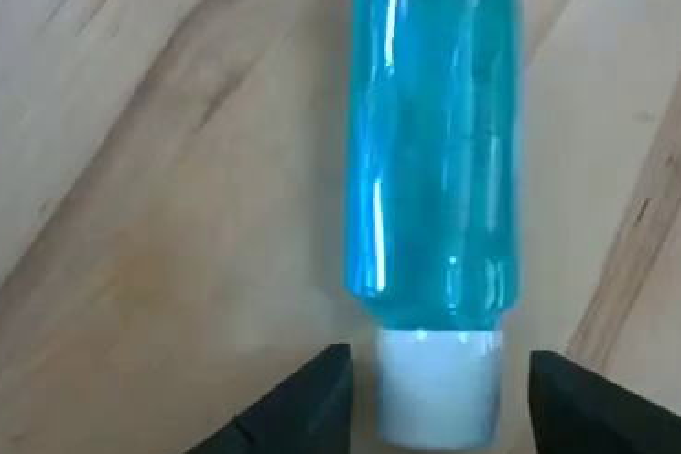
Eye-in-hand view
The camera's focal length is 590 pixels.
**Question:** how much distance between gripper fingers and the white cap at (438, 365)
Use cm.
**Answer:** 1.2 cm

